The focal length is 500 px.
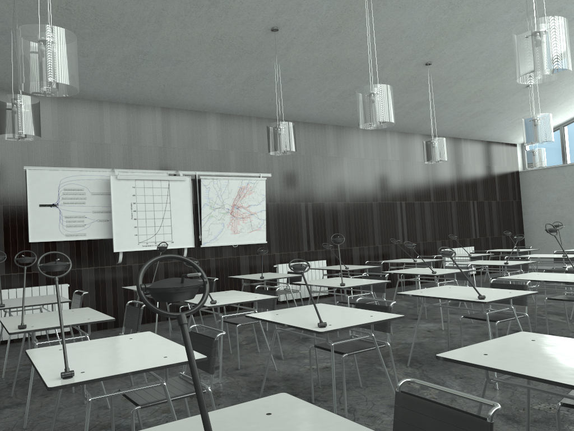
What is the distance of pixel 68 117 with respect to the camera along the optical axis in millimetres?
6871

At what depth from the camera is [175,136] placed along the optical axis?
772 centimetres

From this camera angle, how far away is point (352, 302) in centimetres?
560

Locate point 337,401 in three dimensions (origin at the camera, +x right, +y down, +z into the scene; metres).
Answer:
(0.36, 1.35, 3.61)

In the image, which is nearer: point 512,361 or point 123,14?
point 512,361

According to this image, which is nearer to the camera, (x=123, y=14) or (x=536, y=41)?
(x=536, y=41)

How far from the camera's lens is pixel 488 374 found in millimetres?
2180

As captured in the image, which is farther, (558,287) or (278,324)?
(558,287)

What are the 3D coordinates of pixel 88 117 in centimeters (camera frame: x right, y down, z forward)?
(-280, -138, 702)

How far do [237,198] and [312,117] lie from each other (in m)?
2.21

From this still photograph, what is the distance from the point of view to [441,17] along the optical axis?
7.00m

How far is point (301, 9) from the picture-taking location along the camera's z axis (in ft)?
20.5

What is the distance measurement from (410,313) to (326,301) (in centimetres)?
192

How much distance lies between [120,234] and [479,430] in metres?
6.17

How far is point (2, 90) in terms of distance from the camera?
6.45 m

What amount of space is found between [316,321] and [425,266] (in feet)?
18.6

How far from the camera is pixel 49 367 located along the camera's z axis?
7.69ft

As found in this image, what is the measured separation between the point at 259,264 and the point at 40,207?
3473 mm

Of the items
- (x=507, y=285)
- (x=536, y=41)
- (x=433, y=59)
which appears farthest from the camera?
(x=433, y=59)

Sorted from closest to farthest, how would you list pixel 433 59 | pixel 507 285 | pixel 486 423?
pixel 486 423
pixel 507 285
pixel 433 59

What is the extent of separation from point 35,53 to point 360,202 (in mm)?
7347

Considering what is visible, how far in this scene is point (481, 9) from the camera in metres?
7.03

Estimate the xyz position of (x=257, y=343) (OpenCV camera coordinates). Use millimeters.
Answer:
(-312, 1333, 5174)
